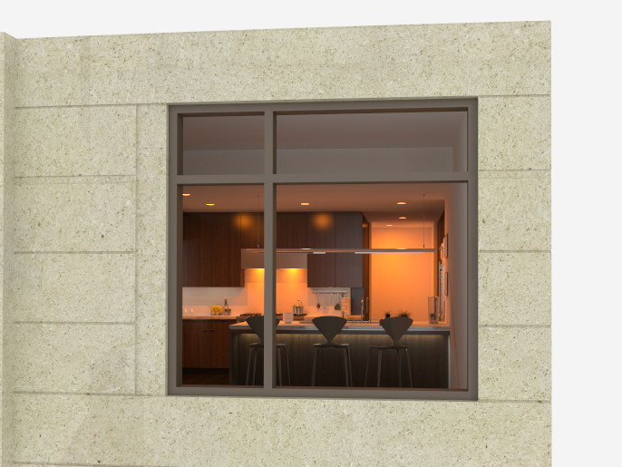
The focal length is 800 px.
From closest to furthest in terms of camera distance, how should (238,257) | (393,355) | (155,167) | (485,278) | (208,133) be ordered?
(485,278), (155,167), (208,133), (393,355), (238,257)

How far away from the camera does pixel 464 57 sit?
5832mm

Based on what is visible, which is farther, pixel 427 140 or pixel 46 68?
pixel 427 140

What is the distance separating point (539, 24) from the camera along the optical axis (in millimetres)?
5779

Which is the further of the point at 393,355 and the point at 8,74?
the point at 393,355

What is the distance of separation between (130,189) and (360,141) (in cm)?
340

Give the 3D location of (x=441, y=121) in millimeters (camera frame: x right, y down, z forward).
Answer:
(1260, -1077, 7799)

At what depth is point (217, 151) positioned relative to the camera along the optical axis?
9.55 meters

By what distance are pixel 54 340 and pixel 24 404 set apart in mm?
550

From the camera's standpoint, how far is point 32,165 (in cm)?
628

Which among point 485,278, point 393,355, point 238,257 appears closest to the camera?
point 485,278

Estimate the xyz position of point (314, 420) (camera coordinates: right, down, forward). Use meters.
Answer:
(0.02, 1.36, 5.82)

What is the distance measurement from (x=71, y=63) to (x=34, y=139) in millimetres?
644

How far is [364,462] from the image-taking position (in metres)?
5.75

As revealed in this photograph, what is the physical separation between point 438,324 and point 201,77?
5329mm

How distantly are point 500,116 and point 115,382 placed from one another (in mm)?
3458

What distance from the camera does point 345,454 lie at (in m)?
5.77

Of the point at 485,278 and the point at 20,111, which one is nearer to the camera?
the point at 485,278

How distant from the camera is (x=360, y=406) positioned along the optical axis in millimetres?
5776

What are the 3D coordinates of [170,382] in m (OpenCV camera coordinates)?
(-1.07, 1.13, 6.08)

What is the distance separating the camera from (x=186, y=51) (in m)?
6.13

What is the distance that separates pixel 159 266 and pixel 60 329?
35.8 inches

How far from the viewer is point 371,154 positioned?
9336mm
